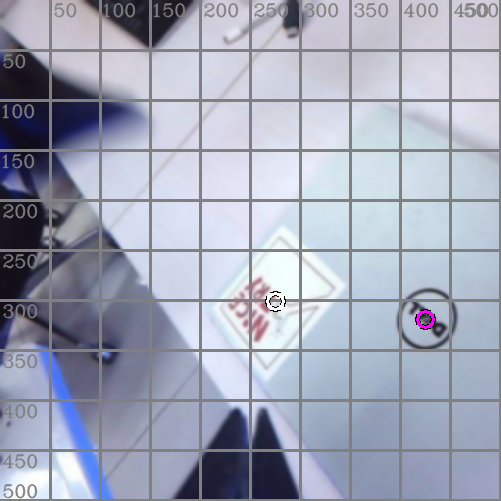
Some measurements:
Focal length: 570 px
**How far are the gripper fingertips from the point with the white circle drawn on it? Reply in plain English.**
The Euclidean distance from the gripper fingertips to the point with the white circle drawn on it is 36.2 cm.

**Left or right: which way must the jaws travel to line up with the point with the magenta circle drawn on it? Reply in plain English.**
To reach the point with the magenta circle drawn on it, the hand has to go right.

